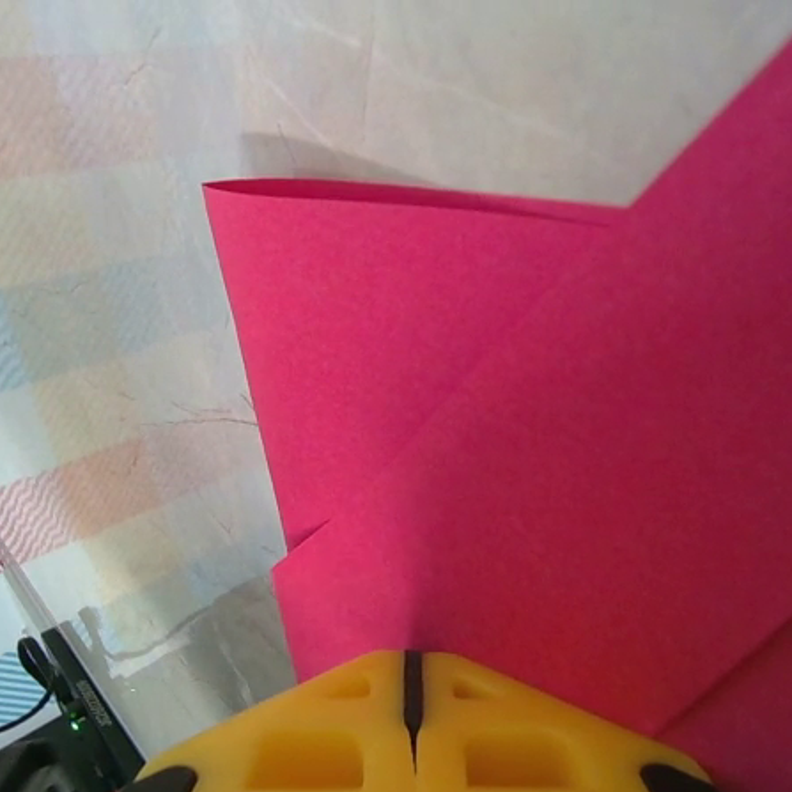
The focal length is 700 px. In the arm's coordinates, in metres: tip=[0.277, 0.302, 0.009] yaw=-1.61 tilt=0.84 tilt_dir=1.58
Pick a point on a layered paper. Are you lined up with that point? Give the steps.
Layered paper: pixel (645, 443)
Where the gripper would land, going straight down: (433, 678)
Error right in the picture ≈ 0.025 m
Error up in the picture ≈ 0.047 m
Picture right, in the arm's axes = (cos(yaw), sin(yaw)) = (cos(-1.61), sin(-1.61)) = (-0.039, -0.999)
Picture up, in the arm's axes = (-sin(yaw), cos(yaw)) = (0.999, -0.039)
Move = error right × picture right + error up × picture up = 0.025 × (-0.039, -0.999) + 0.047 × (0.999, -0.039) = (0.046, -0.027) m
Goal = tip + move = (0.277, 0.302) + (0.046, -0.027) = (0.323, 0.275) m
Distance to move = √(0.046² + (-0.027)²) = 0.053 m
Lined up (within 0.02 m)? 0.053 ≥ 0.02, so no
